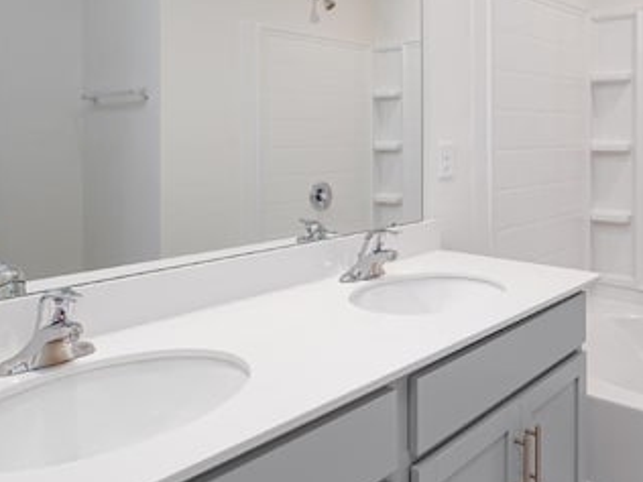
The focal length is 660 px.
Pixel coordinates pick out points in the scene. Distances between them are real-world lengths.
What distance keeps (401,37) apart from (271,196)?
2.40ft

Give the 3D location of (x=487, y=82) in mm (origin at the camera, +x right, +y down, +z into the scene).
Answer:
(587, -561, 2292)

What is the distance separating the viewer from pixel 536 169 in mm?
2564

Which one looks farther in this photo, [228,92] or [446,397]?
[228,92]

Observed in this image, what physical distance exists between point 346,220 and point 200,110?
566 millimetres

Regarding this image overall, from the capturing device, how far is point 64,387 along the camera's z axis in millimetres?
1130

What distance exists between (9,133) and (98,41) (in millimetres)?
243

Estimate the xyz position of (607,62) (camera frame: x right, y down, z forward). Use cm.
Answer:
(127, -80, 281)

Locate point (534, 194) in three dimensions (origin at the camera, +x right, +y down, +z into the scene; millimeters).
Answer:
(851, -189, 2559)

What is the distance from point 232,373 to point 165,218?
47 cm

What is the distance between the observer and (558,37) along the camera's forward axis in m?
2.65

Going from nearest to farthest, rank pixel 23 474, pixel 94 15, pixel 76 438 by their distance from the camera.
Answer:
pixel 23 474, pixel 76 438, pixel 94 15

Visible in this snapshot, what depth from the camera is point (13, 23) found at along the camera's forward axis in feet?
4.17

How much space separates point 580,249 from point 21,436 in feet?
7.97

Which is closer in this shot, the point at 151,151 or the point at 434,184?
the point at 151,151

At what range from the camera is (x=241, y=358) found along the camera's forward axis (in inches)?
44.3

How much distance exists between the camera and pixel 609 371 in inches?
99.0

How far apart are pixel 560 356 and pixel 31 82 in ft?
4.04

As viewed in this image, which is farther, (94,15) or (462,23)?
(462,23)

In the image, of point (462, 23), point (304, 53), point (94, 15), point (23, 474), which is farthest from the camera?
point (462, 23)

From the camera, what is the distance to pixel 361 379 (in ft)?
3.27

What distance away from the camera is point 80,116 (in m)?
1.35

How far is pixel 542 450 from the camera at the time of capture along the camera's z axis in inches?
56.2
